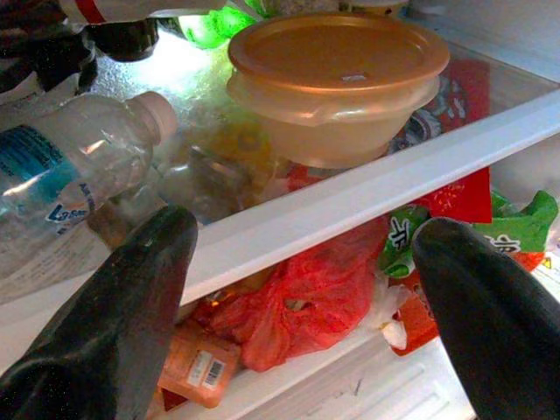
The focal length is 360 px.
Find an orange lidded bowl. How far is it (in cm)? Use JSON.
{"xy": [337, 79], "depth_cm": 18.0}
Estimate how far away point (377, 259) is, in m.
0.33
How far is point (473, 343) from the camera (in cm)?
7.3
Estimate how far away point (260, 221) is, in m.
0.19
